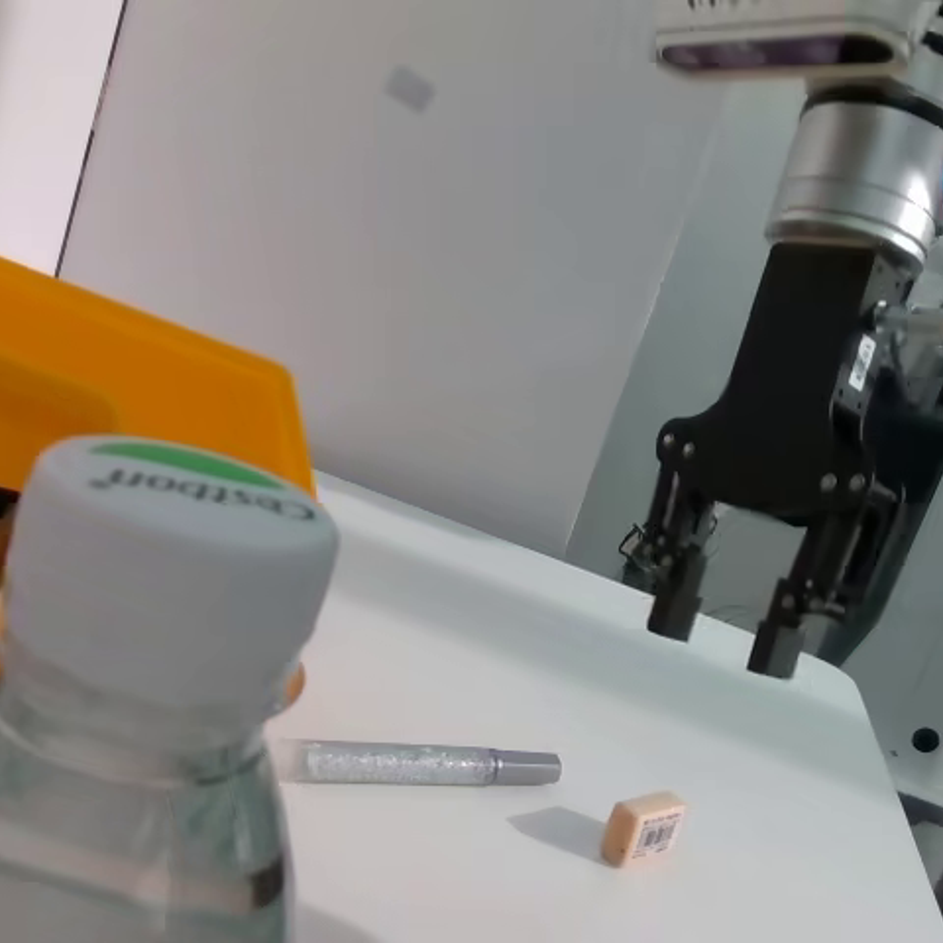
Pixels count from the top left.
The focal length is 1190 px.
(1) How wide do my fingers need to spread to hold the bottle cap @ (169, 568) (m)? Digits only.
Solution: 0.030
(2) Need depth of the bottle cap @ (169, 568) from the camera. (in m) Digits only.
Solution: 0.111
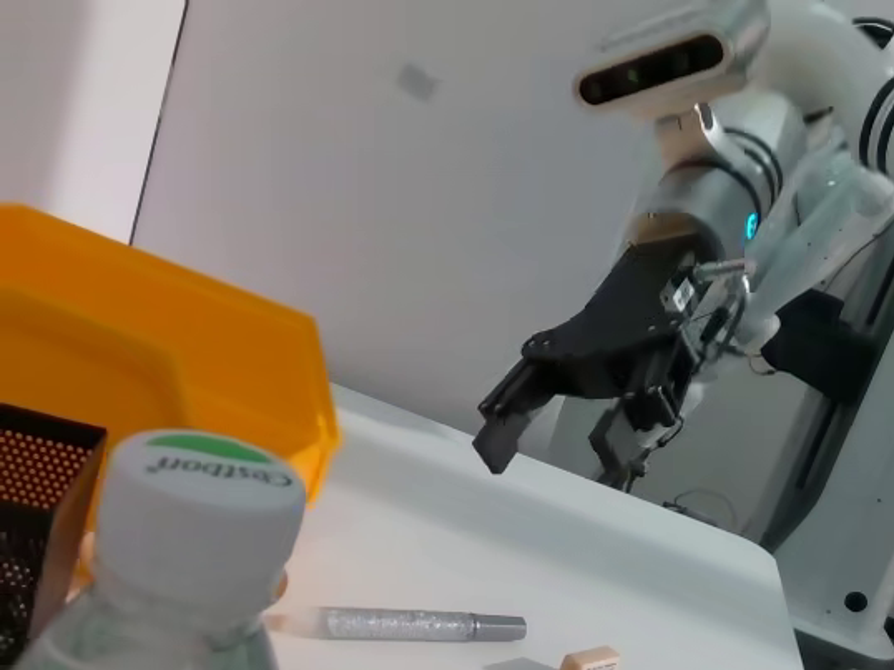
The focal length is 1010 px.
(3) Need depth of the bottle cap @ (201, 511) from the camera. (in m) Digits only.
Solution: 0.154
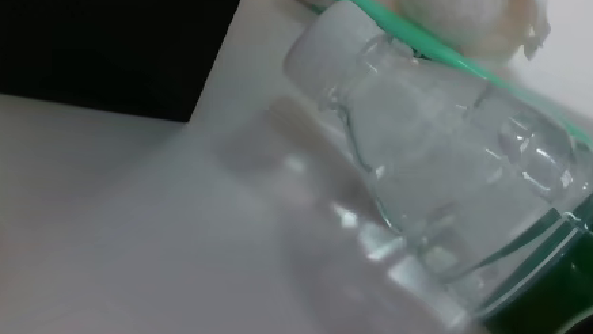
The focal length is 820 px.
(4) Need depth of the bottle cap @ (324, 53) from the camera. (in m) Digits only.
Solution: 0.252
